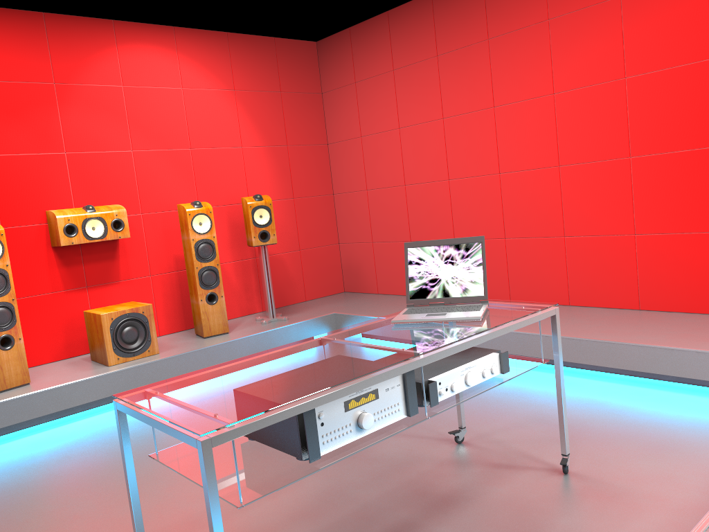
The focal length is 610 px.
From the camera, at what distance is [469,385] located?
2099 millimetres

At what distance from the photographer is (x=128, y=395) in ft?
5.83

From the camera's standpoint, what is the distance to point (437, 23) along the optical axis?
4907 mm

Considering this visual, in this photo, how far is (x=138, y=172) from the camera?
4.86 m

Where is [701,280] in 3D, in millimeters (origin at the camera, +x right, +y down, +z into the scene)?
(2113, 86, 3736)

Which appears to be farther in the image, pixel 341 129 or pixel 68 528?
pixel 341 129

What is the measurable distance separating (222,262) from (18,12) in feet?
7.79

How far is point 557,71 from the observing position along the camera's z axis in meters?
4.22

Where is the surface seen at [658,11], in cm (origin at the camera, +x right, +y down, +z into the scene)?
(183, -153, 368)

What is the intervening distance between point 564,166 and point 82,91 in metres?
3.56

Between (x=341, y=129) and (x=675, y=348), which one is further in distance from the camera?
(x=341, y=129)

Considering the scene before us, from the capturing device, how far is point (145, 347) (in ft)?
14.1

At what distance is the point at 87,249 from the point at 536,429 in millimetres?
3455

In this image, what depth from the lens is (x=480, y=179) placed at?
483 cm

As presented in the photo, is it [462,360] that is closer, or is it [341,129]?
[462,360]

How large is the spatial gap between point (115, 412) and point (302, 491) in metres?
1.03

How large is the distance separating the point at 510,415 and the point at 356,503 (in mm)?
1094

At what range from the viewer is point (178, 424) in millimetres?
1479

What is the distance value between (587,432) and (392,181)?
320 cm

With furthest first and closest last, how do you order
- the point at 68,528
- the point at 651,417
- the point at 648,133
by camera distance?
the point at 648,133 > the point at 651,417 > the point at 68,528

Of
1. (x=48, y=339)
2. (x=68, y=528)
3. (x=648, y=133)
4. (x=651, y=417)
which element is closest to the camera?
(x=68, y=528)

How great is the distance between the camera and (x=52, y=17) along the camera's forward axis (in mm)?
4442

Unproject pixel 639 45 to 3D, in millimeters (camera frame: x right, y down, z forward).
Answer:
(1762, -1364, 3797)
